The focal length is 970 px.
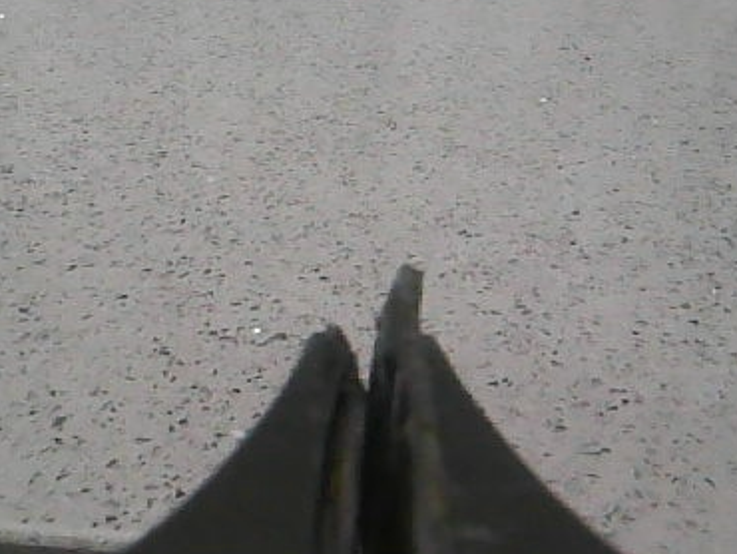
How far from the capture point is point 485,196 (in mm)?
324

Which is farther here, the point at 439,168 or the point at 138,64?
the point at 138,64

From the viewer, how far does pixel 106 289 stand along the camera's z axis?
10.54 inches

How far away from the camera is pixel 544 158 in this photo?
1.149 ft

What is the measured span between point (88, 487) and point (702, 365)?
150mm

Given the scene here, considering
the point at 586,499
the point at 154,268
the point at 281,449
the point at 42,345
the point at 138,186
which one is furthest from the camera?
the point at 138,186

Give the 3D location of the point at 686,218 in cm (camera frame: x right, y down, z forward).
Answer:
(10.4, -1.9, 31.7)

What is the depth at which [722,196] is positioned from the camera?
0.33 m

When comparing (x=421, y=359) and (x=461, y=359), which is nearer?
(x=421, y=359)

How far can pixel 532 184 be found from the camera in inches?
13.11

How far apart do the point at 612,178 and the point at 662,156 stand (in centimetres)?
2.9

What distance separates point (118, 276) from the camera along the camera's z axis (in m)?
0.27

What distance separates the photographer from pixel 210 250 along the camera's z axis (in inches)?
11.32

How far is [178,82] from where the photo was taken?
0.40 metres

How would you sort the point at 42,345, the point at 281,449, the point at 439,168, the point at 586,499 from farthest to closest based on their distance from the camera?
1. the point at 439,168
2. the point at 42,345
3. the point at 586,499
4. the point at 281,449

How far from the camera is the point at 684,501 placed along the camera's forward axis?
21.2 centimetres

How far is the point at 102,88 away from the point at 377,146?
0.12m

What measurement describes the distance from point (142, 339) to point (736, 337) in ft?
0.51

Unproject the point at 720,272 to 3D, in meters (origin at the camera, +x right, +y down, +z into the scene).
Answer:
(0.104, -0.002, 0.290)

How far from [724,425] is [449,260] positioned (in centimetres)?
9.0

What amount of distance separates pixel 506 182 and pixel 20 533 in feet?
0.64

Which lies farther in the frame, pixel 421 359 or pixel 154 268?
pixel 154 268

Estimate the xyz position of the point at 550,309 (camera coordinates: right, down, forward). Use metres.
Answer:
(0.050, 0.009, 0.269)
